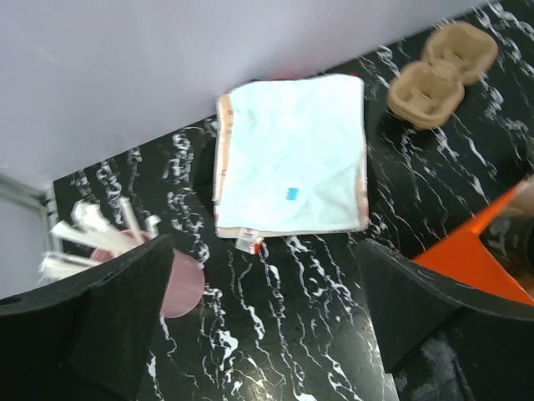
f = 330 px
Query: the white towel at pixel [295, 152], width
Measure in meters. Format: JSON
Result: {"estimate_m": 0.228}
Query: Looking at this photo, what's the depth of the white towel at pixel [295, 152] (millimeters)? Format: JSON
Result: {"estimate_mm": 556}
